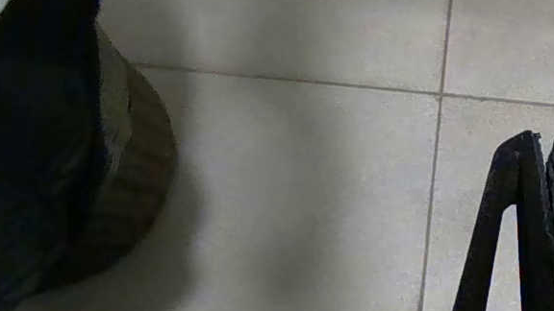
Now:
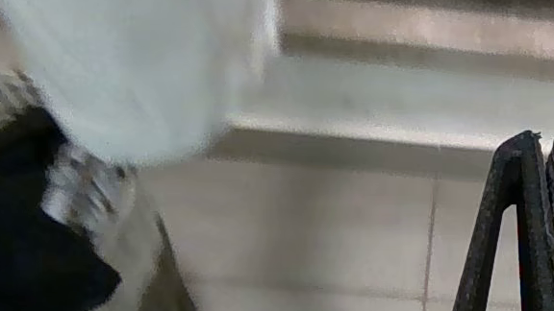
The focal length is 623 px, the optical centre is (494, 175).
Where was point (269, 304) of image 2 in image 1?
[255, 98]
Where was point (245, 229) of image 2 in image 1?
[218, 0]
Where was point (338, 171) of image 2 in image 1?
out of view
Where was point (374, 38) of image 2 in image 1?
out of view
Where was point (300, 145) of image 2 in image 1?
out of view
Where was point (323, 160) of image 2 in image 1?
out of view
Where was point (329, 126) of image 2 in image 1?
out of view
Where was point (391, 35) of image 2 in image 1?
out of view
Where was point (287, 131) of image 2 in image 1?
out of view
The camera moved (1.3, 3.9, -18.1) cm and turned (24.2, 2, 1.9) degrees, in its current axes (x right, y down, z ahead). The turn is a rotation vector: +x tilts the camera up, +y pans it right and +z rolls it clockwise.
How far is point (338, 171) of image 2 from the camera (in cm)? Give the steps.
Match in image 1: out of view, so can't triangulate
Depth ≈ 102.7 cm
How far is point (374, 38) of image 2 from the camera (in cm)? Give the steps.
Match in image 1: out of view, so can't triangulate
Depth ≈ 83.0 cm
